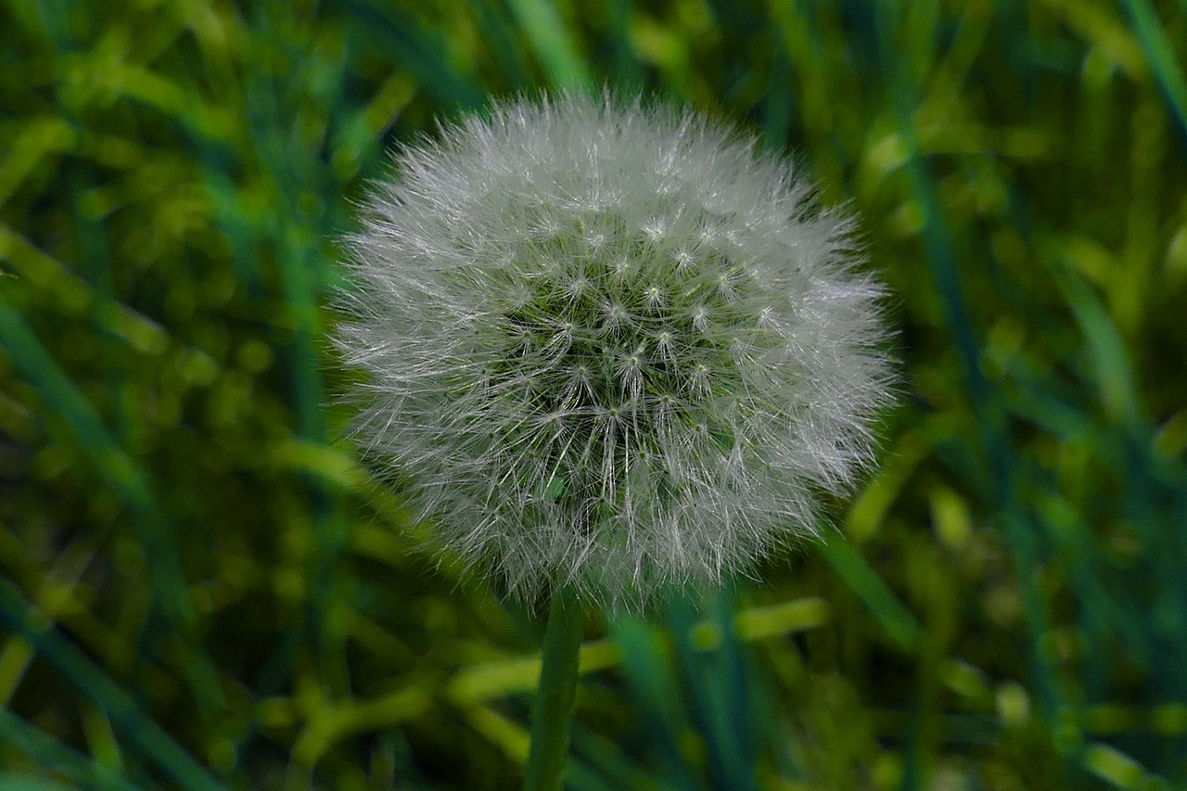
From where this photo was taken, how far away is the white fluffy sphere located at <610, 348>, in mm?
approx. 124 mm
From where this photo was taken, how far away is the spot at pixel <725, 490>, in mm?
approx. 121 mm
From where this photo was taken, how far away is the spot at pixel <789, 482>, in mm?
approx. 125 mm
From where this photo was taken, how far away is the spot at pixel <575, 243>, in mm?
approx. 126 mm
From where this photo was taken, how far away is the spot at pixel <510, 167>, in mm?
approx. 133 mm
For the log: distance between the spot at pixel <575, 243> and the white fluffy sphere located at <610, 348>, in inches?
approx. 0.4 in
